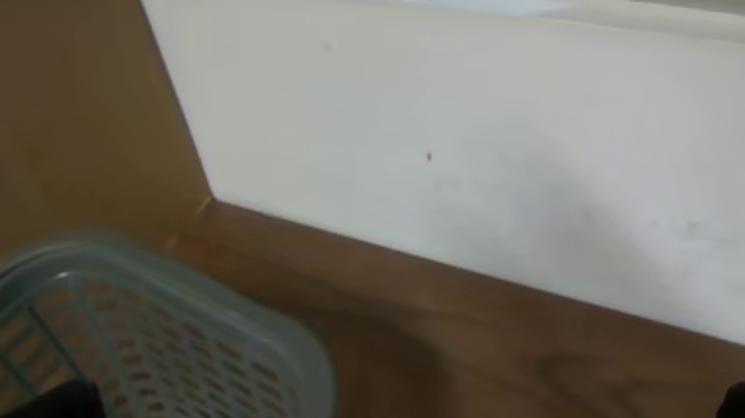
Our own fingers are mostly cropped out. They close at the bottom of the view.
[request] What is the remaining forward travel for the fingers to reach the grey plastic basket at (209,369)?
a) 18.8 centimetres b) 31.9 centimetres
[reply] b) 31.9 centimetres
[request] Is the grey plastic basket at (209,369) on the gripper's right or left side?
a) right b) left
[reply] b) left
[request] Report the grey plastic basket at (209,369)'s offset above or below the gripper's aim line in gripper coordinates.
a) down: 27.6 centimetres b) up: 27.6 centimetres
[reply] a) down: 27.6 centimetres
